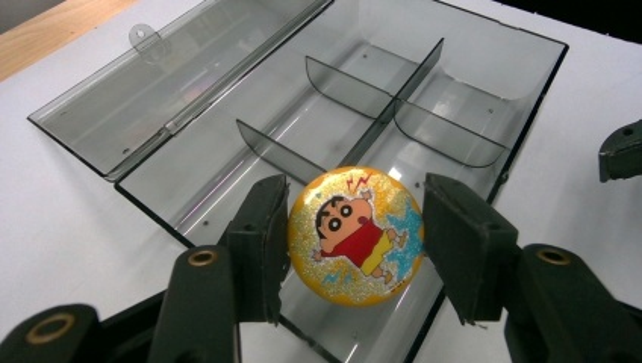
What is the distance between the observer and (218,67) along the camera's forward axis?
0.726 feet

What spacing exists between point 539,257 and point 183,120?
0.441 ft

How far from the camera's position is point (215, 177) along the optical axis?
0.568ft

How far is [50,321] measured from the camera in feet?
0.170

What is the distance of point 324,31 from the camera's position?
0.634 feet

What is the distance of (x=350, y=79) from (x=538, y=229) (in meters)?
0.121

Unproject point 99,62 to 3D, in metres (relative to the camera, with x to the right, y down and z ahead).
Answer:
(-0.156, -0.084, 0.229)

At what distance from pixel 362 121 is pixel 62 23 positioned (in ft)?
0.947

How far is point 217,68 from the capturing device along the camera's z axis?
0.724 feet

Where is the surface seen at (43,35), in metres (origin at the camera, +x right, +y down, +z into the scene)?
(-0.238, -0.125, 0.280)

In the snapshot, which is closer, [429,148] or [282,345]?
[282,345]

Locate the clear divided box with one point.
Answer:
(485, 61)

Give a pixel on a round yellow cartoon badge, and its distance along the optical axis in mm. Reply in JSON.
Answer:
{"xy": [353, 235], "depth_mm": 88}

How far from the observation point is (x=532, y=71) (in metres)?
0.177

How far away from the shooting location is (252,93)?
0.546 ft

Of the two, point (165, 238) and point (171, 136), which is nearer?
point (171, 136)

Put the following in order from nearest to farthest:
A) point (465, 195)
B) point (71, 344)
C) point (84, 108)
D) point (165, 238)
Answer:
point (71, 344), point (465, 195), point (165, 238), point (84, 108)

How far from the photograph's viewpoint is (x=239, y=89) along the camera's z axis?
0.158 meters

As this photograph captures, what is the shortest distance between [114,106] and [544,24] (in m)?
0.304
